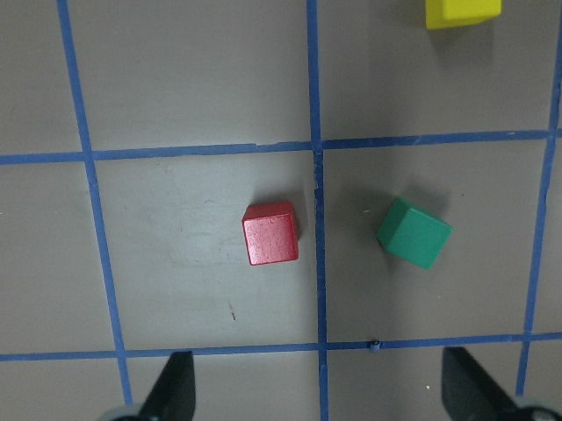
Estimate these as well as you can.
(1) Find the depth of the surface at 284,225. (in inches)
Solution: 15.2 in.
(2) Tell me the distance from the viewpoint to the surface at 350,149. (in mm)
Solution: 420 mm.
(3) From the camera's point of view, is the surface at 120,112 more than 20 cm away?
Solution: Yes.
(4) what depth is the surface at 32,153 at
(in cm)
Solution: 42.1 cm.
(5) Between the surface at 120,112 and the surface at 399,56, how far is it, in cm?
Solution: 28.2 cm.
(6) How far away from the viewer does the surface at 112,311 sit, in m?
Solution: 0.469 m.
